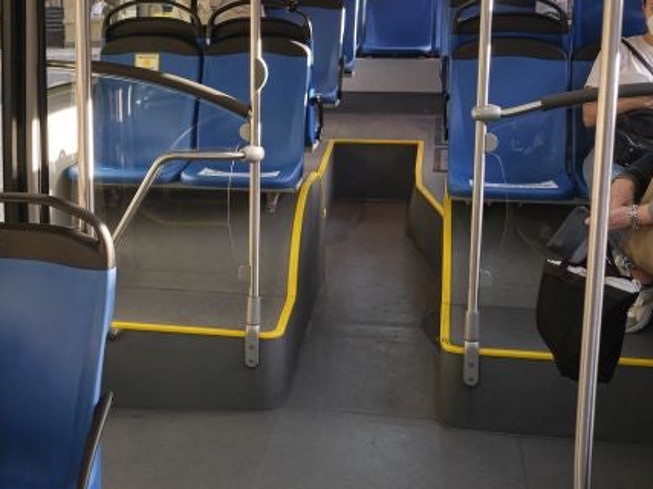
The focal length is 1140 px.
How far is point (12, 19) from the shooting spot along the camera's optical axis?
509 cm

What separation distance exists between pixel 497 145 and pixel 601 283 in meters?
2.31

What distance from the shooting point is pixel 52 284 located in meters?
2.77

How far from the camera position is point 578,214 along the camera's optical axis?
3356 mm

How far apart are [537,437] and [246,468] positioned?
1.12 m

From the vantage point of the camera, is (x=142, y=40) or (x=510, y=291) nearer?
(x=510, y=291)

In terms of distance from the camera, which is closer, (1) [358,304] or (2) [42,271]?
(2) [42,271]

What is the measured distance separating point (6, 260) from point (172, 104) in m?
2.38

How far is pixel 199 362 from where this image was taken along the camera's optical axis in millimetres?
4573

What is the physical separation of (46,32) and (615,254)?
3.12m

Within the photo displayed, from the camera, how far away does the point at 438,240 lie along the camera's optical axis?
633 cm

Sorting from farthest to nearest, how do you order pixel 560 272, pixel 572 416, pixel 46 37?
pixel 46 37 → pixel 572 416 → pixel 560 272

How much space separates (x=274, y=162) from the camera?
5.66 meters

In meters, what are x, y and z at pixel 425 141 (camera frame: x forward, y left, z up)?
(8.02, -0.69, 0.72)

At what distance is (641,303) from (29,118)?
285 cm

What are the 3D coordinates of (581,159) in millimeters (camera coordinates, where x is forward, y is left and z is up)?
(5387, -1170, 395)

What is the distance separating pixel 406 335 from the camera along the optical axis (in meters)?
5.55

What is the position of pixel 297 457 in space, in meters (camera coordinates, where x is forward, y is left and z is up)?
(4.21, 0.11, -0.78)

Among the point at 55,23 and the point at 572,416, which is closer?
the point at 572,416

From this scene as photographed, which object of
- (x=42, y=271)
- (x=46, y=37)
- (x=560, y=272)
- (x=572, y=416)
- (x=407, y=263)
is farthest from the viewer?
(x=407, y=263)

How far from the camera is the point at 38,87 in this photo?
17.5 feet

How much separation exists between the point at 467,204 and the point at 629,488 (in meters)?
1.85

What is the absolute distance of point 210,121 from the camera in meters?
5.12
